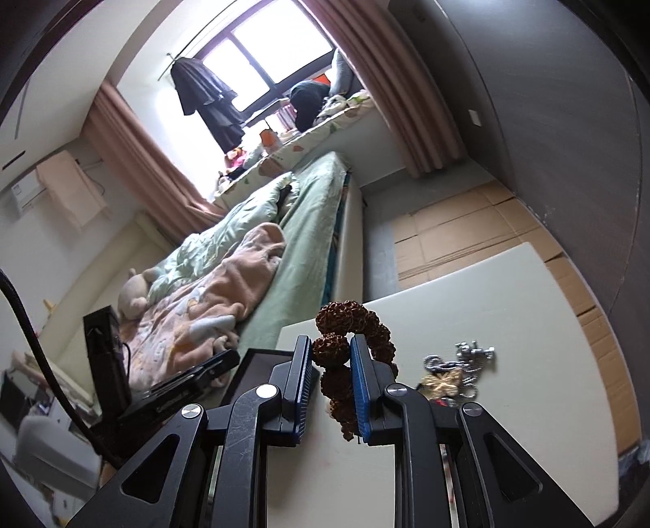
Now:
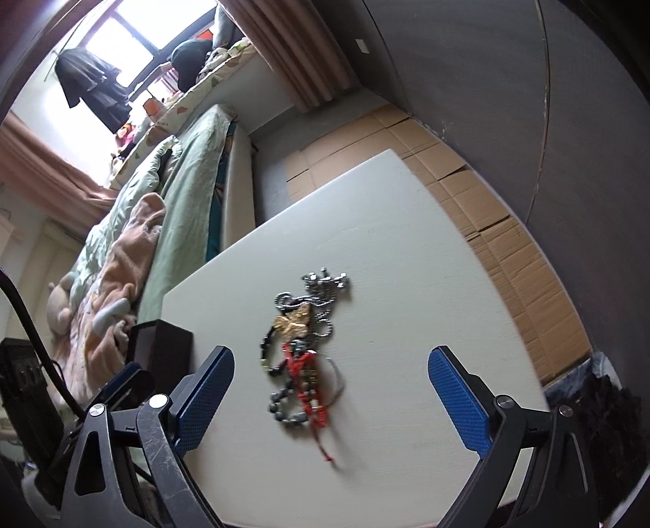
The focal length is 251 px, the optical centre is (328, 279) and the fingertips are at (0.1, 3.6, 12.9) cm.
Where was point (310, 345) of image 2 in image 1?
[455, 404]
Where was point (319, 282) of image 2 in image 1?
[472, 352]
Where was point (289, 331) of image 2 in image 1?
[440, 390]
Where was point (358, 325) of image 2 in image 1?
[500, 393]
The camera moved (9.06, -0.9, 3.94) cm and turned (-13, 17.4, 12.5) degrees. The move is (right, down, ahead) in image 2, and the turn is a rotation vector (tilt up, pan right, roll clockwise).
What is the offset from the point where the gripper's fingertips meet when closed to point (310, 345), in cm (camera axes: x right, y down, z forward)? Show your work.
Same point in image 1: (455, 404)
Lens distortion: too large to triangulate
Estimated depth ≈ 21.3 cm
Right of the camera = (x - centre x) · depth / focal length = (310 - 328) · 21.3 / 251 = -1.5 cm
Down from the camera = (y - centre y) · depth / focal length = (345 - 279) · 21.3 / 251 = 5.6 cm
From the fingertips = (right, down, depth) - fingertips = (-1.5, 5.6, 21.3) - (0.1, 3.6, 12.9) = (-1.6, 2.0, 8.4) cm
Between the fingers? no
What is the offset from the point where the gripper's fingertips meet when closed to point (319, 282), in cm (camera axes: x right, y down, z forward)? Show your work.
Same point in image 1: (472, 352)
Lens distortion: too large to triangulate
Estimated depth ≈ 22.6 cm
Right of the camera = (x - centre x) · depth / focal length = (319 - 328) · 22.6 / 251 = -0.8 cm
Down from the camera = (y - centre y) · depth / focal length = (282 - 279) · 22.6 / 251 = 0.3 cm
From the fingertips = (right, down, depth) - fingertips = (-0.8, 0.3, 22.6) - (0.1, 3.6, 12.9) = (-0.9, -3.3, 9.7) cm
Between the fingers? no
